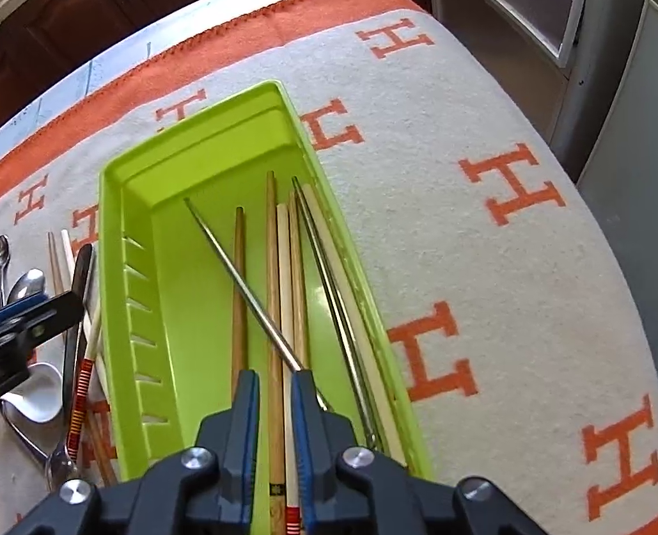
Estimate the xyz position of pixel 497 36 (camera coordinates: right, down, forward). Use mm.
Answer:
(379, -489, 676)

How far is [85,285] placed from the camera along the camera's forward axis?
0.735 ft

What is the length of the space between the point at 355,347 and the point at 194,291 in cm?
9.4

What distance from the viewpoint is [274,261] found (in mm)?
195

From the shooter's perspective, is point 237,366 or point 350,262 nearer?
point 350,262

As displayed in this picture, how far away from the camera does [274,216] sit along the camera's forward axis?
0.21 m

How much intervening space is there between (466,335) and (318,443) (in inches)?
4.19

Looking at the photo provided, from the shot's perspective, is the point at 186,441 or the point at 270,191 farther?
the point at 270,191

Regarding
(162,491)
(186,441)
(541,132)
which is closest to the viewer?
(162,491)

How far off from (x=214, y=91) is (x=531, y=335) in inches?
10.71

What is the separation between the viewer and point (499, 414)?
15.2cm

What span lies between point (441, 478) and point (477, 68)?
251 mm

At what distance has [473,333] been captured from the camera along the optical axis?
16.9cm

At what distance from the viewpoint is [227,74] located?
28.0 cm

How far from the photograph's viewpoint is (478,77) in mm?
229

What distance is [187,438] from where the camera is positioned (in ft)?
0.56

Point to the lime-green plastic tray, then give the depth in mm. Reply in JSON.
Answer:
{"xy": [118, 248], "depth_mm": 187}

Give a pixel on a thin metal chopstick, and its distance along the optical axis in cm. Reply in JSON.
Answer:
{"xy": [240, 279], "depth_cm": 19.4}

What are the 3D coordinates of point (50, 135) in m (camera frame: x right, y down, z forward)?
(-0.290, -0.145, 0.321)
